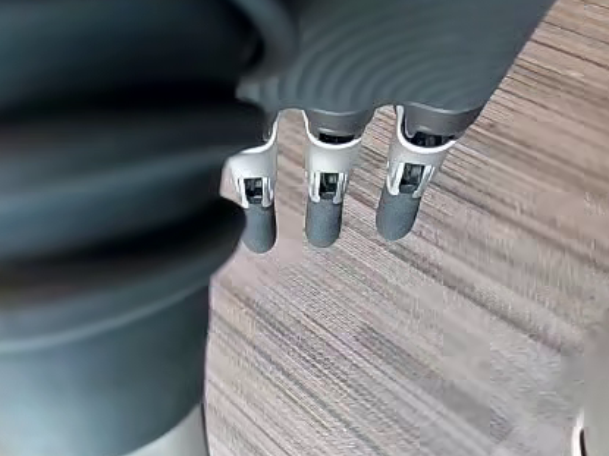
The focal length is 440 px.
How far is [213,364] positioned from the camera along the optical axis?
69.1 centimetres

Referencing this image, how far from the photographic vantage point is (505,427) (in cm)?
49.7

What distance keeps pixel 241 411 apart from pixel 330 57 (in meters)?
0.664

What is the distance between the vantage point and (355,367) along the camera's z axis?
0.586m

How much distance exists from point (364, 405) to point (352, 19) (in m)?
0.573

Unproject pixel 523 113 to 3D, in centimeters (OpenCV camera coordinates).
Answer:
(25.2, -13.0, 53.7)

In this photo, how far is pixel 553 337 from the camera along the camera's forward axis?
49.0cm

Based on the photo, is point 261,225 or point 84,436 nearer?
point 84,436

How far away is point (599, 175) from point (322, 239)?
1.427 feet

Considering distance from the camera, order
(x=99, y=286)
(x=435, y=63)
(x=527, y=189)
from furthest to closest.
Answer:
(x=527, y=189) > (x=435, y=63) > (x=99, y=286)

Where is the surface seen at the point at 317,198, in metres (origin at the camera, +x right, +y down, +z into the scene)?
(0.005, -0.011, 0.178)

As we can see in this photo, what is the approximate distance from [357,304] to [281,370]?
6.15 inches

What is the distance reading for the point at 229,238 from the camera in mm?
65

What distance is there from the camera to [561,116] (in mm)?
520

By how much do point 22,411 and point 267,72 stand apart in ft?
0.193

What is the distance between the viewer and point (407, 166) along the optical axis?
5.93 inches

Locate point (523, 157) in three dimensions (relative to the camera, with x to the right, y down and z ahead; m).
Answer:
(0.251, -0.079, 0.530)

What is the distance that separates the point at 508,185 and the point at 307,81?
0.508m

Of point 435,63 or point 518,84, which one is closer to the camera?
point 435,63

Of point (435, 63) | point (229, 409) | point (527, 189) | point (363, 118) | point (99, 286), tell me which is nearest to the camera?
point (99, 286)

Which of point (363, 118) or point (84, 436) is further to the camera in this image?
point (363, 118)

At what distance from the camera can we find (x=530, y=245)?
51.3cm

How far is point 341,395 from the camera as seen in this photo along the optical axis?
58.9 cm
